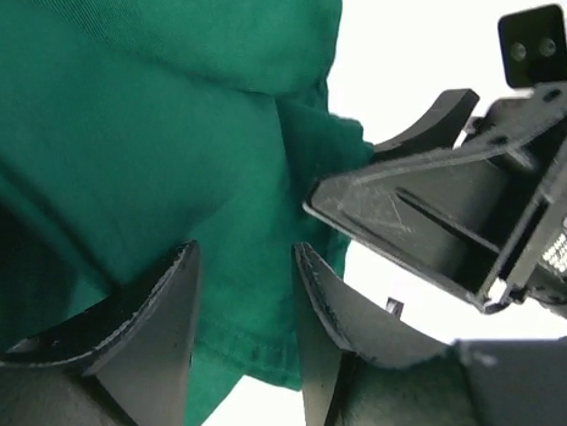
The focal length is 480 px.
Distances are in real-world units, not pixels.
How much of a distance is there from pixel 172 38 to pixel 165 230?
63 millimetres

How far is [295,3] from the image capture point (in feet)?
0.704

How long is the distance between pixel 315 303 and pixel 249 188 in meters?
0.102

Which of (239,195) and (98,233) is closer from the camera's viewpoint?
(98,233)

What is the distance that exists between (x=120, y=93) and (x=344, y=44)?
0.585 feet

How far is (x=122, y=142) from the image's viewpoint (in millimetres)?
138

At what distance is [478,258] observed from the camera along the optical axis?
0.679 ft

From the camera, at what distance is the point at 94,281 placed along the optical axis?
12.7cm

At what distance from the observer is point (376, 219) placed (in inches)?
7.72

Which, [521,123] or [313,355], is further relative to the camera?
[521,123]

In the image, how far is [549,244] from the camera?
0.227 meters

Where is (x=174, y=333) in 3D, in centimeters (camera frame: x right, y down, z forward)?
(-2.5, 2.8, 11.0)

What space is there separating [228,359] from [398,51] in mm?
288

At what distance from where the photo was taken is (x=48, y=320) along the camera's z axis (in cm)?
12.4

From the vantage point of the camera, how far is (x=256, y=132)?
0.204 meters

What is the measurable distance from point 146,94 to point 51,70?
0.115 ft

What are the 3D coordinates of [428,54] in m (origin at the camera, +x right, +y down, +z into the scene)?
(0.139, -0.153, 0.460)

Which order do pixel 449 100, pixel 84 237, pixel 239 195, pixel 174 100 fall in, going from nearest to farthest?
1. pixel 84 237
2. pixel 174 100
3. pixel 239 195
4. pixel 449 100

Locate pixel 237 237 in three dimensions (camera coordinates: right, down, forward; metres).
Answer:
(-0.018, 0.009, 0.186)

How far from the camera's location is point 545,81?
0.250m

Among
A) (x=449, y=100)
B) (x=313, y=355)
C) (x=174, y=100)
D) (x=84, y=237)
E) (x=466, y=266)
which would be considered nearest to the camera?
(x=313, y=355)

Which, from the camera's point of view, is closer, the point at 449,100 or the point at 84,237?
the point at 84,237

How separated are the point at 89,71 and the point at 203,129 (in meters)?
0.049
